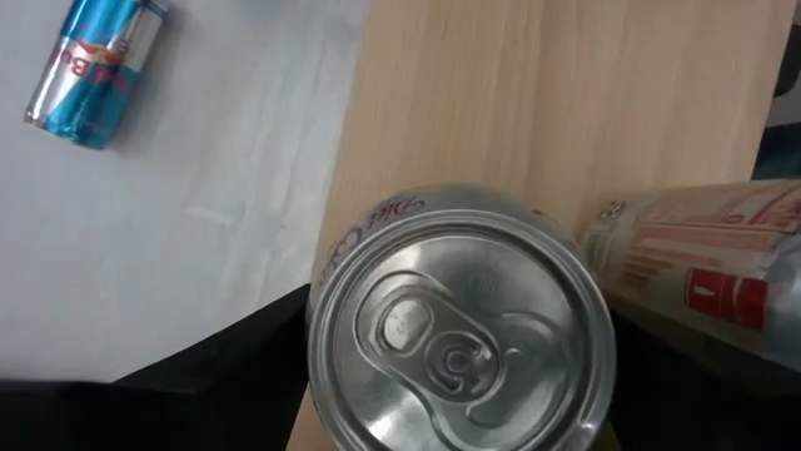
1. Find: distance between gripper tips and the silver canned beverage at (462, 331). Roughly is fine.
about 1 in
